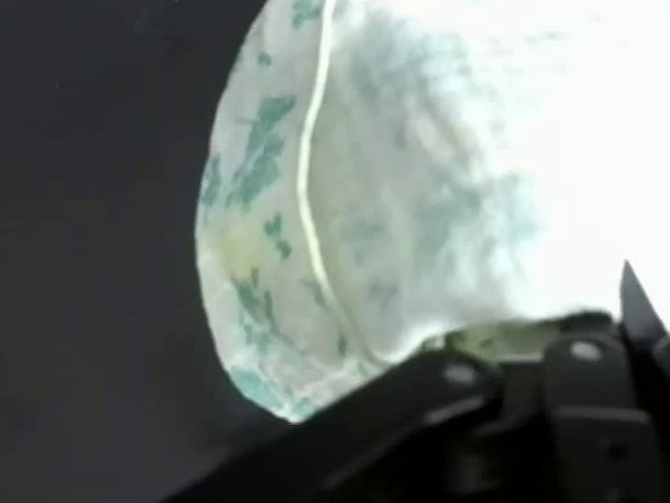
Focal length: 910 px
Judging by eye, the spot at pixel (571, 419) is 10 cm from the camera.
The straight-line distance between the spot at pixel (571, 419) and the spot at pixel (282, 109) is 10 cm.
In camera coordinates, the spot at pixel (560, 363) has a depth of 12 cm.
